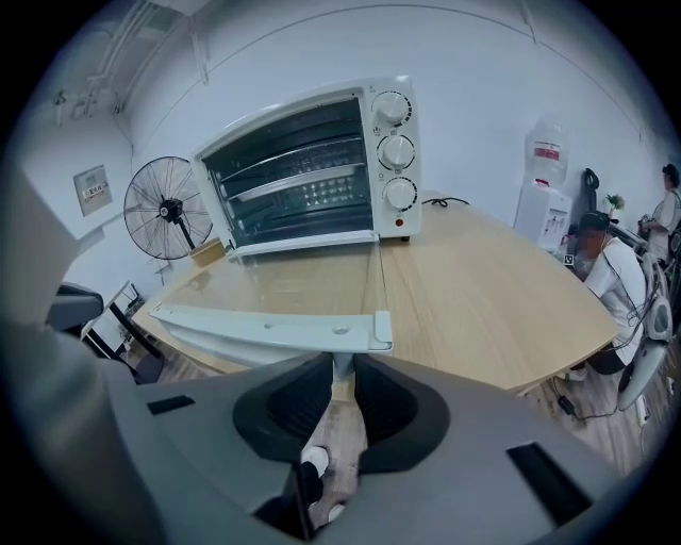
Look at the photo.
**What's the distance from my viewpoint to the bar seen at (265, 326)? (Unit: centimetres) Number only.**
11.7

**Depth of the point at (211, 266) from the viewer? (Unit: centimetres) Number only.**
38.0

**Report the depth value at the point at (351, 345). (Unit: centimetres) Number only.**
9.9

